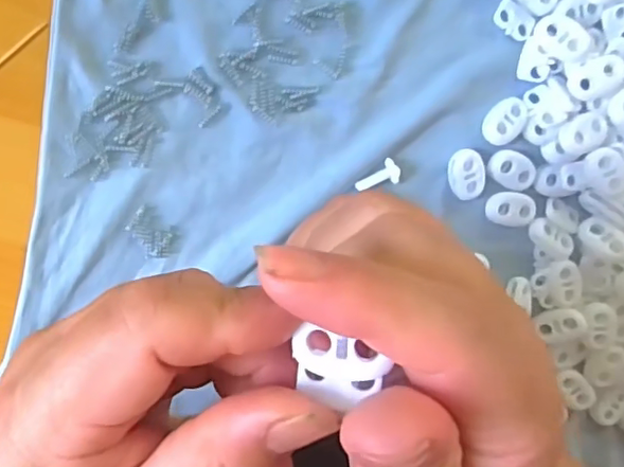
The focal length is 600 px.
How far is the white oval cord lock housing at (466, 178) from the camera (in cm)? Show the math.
Edges: (466, 148), (466, 201)
True span ≈ 2.2 cm
Span in the image = 201 - 148 = 53 px
Depth = focal length × true span / span in the image = 600 × 2.2 / 53 = 24.9 cm
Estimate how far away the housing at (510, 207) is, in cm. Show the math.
Edges: (484, 209), (536, 209)
True span ≈ 2.3 cm
Span in the image = 536 - 484 = 52 px
Depth = focal length × true span / span in the image = 600 × 2.3 / 52 = 26.5 cm
